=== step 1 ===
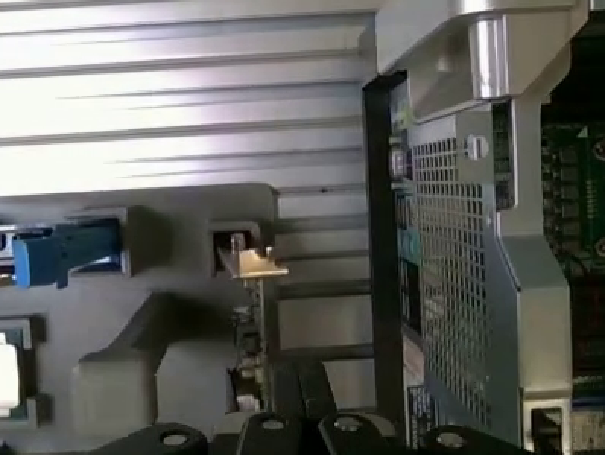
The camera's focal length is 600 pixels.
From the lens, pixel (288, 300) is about 36.3 cm away.
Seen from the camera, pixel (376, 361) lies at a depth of 35.9 cm.
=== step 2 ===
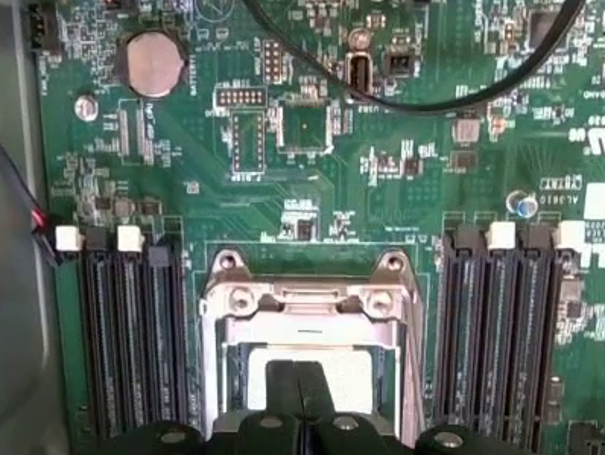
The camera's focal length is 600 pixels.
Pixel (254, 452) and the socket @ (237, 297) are 10.5 cm apart.
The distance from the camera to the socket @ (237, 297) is 20.2 cm.
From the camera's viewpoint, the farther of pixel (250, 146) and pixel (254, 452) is pixel (250, 146).
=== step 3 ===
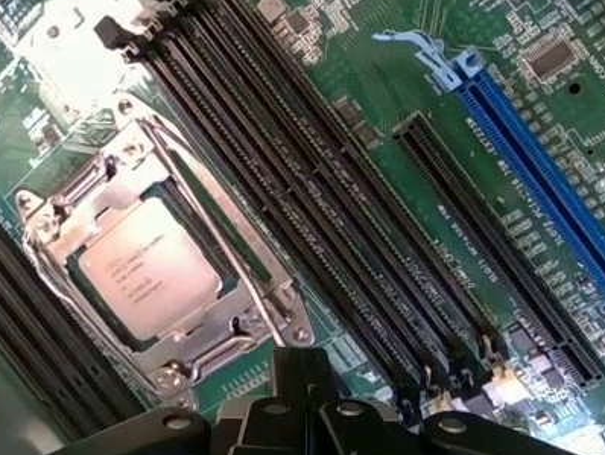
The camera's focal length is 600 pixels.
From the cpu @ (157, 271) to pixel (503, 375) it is 11.0 cm.
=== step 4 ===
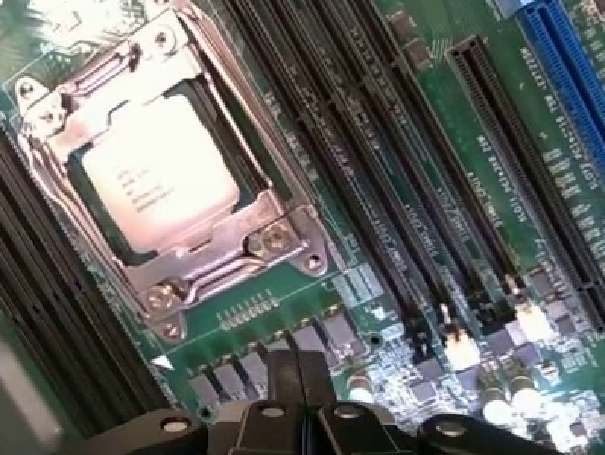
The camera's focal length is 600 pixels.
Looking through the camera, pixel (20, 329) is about 21.0 cm away.
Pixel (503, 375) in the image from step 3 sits 17.4 cm from the camera.
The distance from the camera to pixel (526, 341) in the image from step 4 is 17.0 cm.
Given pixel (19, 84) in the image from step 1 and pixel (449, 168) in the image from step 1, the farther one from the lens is pixel (19, 84) in the image from step 1.
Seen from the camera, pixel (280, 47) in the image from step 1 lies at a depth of 35.1 cm.
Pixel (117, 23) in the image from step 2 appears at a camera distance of 18.6 cm.
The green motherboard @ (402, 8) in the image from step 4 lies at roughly 16.9 cm from the camera.
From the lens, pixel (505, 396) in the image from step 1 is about 21.3 cm away.
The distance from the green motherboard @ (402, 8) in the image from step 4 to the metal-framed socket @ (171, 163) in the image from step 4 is 8.1 cm.
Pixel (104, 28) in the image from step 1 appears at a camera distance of 34.0 cm.
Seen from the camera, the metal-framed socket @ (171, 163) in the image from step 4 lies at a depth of 18.2 cm.
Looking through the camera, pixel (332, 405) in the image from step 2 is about 12.4 cm away.
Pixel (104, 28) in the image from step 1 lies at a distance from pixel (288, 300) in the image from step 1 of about 19.5 cm.
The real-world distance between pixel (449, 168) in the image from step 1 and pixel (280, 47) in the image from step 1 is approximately 14.7 cm.
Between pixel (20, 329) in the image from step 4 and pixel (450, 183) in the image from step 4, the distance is 15.7 cm.
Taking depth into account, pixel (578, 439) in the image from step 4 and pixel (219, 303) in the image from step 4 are 12.0 cm apart.
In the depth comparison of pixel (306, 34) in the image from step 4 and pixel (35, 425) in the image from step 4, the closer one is pixel (306, 34) in the image from step 4.
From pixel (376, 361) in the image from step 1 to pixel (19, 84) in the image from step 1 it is 26.7 cm.
